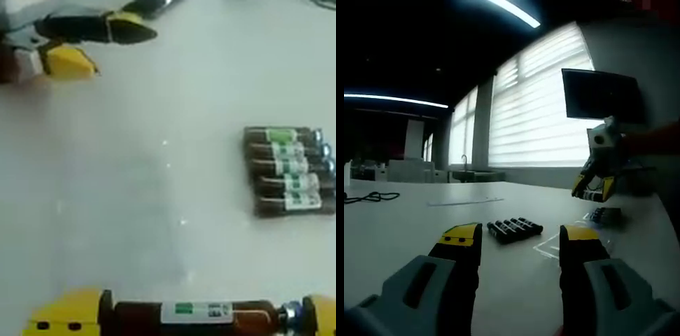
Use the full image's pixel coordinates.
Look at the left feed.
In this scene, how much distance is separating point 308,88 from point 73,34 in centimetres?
26.0

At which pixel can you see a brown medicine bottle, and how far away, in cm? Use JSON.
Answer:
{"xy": [198, 320], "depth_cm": 9.7}

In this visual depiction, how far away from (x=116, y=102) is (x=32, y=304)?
216 mm

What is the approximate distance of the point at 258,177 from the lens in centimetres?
24.3

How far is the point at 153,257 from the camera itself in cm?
21.3

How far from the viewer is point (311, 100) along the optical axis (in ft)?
1.072

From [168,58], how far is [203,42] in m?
0.067

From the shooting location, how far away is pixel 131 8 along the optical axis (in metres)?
0.520

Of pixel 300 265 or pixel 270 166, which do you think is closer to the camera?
pixel 300 265

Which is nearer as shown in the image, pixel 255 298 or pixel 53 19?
pixel 255 298

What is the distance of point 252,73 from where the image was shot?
367mm

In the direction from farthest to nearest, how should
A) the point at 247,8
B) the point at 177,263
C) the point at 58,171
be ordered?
1. the point at 247,8
2. the point at 58,171
3. the point at 177,263

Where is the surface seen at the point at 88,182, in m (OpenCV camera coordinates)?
(-0.063, 0.012, 0.263)

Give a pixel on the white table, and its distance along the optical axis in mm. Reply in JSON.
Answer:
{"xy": [168, 206], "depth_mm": 242}

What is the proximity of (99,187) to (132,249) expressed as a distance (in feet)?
0.206

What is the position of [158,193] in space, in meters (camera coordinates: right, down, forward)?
(-0.007, 0.019, 0.251)

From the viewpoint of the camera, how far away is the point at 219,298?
7.46 inches

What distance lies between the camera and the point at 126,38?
0.995ft

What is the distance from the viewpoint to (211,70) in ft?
1.230
